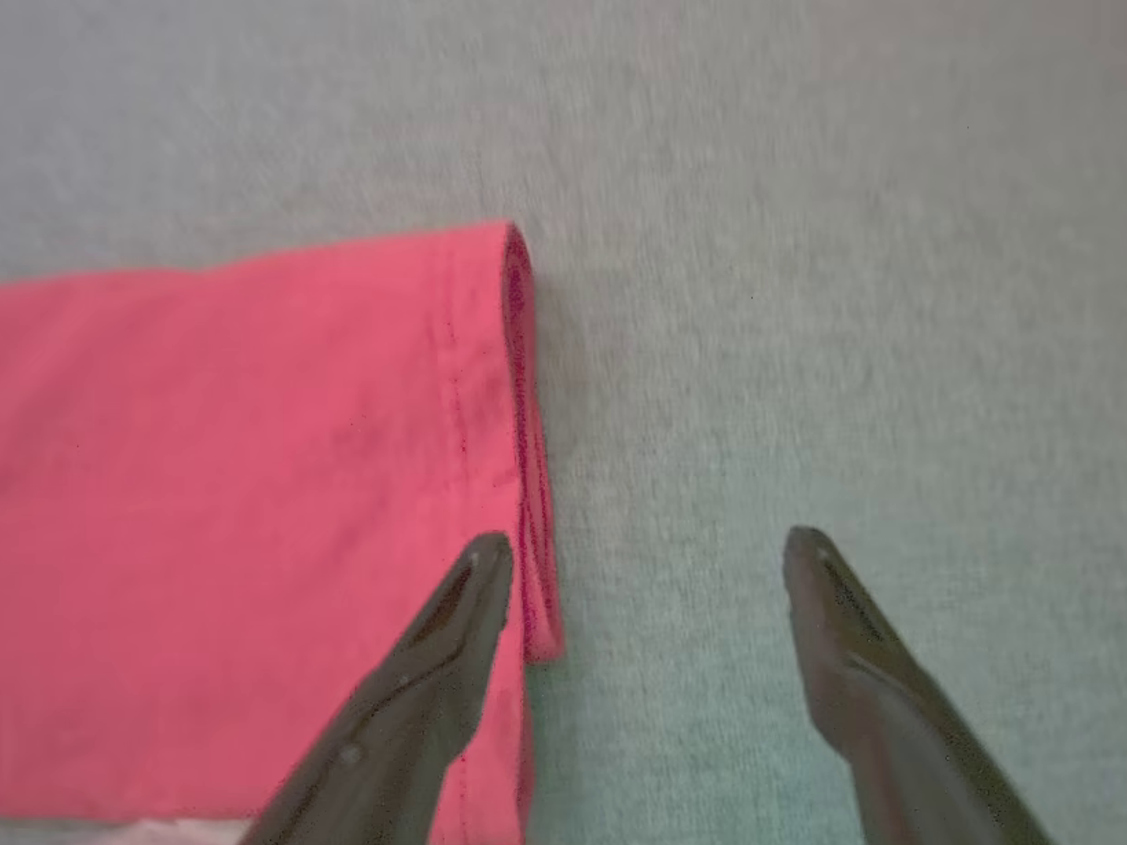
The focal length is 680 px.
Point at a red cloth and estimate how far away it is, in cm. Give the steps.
Position in the image: (131, 486)
Endpoints: (158, 271), (158, 816)
Size in the image = 816 − 271 = 545 px
Physical size ≈ 12.5 cm
Depth = focal length × physical size / size in the image = 680 × 12.5 / 545 = 15.6 cm
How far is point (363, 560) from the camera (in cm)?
14.4
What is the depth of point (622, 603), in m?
0.15
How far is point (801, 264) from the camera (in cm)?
17.5
